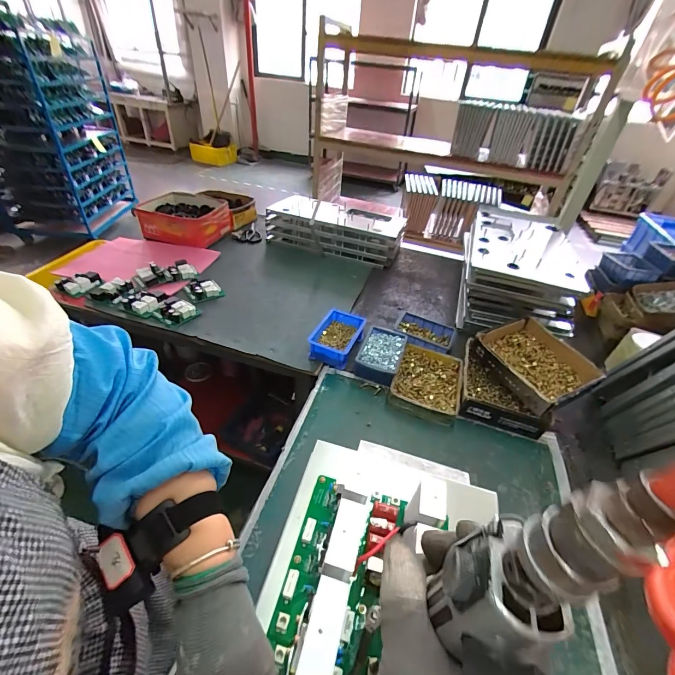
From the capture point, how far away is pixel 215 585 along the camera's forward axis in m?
0.261

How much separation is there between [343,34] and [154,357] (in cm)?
203.2

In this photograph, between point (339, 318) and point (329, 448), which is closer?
point (329, 448)

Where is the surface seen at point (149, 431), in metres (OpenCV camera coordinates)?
(-0.161, 0.081, 0.293)

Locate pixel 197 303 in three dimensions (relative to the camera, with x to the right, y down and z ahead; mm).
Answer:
(-381, -93, 931)

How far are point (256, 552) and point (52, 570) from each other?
31.5cm

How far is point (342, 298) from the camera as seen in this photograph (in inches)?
40.07

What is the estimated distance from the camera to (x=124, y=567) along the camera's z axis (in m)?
0.280

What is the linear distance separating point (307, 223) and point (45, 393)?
102.3 centimetres

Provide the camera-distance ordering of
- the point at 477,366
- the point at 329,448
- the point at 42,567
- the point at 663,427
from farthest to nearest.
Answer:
the point at 477,366 > the point at 663,427 > the point at 329,448 > the point at 42,567

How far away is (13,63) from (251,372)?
2.043 m

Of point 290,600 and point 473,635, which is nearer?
point 473,635

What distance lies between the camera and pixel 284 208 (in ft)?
3.855

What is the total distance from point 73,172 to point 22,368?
8.970 feet

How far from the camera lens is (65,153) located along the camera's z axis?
215.0 centimetres

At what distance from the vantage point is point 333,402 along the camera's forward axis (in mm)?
712

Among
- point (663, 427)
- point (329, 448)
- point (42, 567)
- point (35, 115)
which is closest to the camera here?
point (42, 567)

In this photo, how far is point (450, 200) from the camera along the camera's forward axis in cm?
242.5

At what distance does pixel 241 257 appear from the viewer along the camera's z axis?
1140 millimetres

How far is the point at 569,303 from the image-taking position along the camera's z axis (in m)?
0.812

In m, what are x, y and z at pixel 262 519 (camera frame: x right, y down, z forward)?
(-0.113, 0.277, 0.518)

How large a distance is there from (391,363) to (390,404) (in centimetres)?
8.9

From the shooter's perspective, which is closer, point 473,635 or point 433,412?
point 473,635
